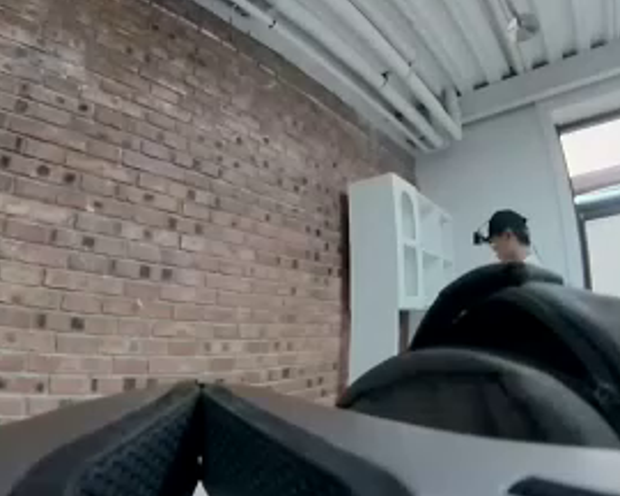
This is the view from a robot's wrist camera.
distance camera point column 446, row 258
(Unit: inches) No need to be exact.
About 94 in.
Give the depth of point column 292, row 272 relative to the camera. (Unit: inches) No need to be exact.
The depth is 62 in.
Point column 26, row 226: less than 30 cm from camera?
no
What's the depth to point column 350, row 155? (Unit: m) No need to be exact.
Roughly 2.17 m from the viewpoint.
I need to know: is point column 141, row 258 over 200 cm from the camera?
no
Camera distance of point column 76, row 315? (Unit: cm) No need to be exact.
Roughly 81 cm.
